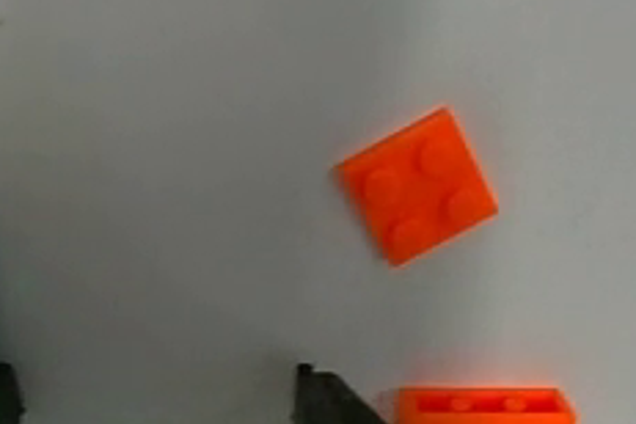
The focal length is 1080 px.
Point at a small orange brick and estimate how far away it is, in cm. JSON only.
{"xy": [419, 191], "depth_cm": 14.3}
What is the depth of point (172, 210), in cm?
14.3
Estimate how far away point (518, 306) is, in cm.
15.2
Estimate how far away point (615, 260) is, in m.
0.150
